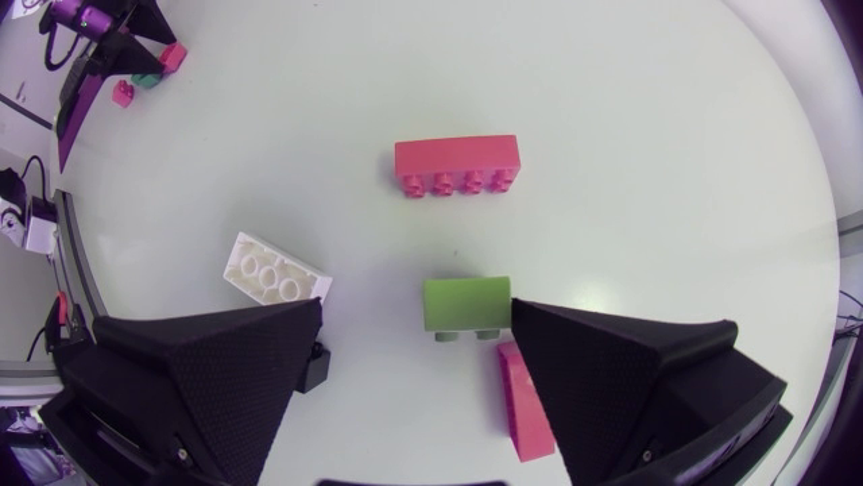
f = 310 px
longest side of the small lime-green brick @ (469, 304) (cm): 3
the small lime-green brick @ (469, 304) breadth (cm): 2
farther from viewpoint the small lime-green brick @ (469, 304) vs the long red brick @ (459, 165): long red brick
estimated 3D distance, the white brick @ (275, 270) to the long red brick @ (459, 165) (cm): 12
